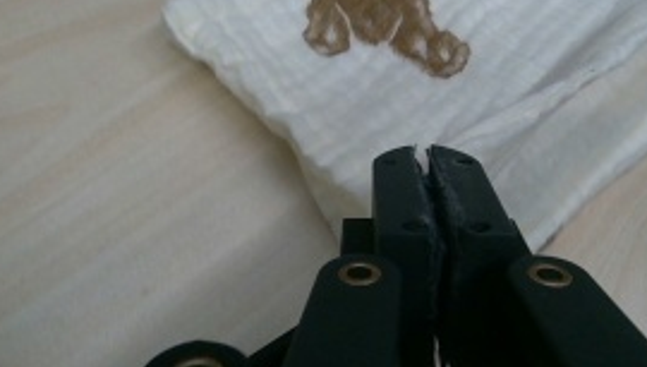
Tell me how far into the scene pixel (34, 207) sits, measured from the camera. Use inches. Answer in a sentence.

Pixel (34, 207) has a depth from the camera of 6.2 inches.

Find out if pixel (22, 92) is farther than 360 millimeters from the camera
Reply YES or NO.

NO

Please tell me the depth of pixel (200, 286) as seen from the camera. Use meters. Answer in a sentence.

The z-distance from the camera to pixel (200, 286) is 0.149 meters.

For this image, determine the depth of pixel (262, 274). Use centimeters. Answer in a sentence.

Measured from the camera, pixel (262, 274) is 15.1 centimeters away.

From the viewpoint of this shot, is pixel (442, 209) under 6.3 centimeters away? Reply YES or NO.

NO

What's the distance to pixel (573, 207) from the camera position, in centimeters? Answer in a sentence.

The range from the camera to pixel (573, 207) is 16.0 centimeters.

